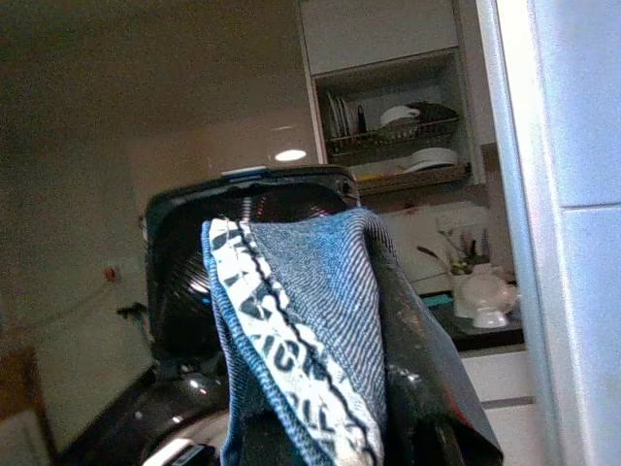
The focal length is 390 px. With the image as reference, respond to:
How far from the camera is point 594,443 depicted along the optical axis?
327 mm

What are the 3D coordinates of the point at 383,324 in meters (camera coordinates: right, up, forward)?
(0.013, -0.017, 0.068)

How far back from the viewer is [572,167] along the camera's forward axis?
13.26 inches

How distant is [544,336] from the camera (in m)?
0.358

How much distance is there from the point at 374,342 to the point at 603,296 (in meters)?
0.332

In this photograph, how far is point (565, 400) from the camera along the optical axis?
1.143 ft

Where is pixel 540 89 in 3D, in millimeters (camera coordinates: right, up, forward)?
(201, 120, 341)

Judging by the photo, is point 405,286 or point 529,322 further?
point 529,322

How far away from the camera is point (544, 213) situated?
13.76 inches

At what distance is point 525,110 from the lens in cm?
34.6

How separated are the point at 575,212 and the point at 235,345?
34.4cm

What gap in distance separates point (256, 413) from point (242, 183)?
0.834 m

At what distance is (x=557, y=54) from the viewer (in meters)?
0.337

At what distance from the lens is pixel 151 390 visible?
869 mm

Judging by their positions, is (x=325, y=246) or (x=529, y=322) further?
(x=529, y=322)

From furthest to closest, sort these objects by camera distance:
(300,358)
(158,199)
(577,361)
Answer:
(158,199), (577,361), (300,358)

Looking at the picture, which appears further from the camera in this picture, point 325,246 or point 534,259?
point 534,259

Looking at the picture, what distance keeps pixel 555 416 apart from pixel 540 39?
34.4 cm

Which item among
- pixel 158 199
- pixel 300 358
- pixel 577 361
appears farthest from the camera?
pixel 158 199

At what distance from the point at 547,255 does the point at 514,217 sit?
0.154ft

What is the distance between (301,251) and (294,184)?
801mm

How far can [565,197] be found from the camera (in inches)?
13.37

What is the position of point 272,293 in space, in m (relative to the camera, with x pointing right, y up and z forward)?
(-0.006, -0.011, 0.066)
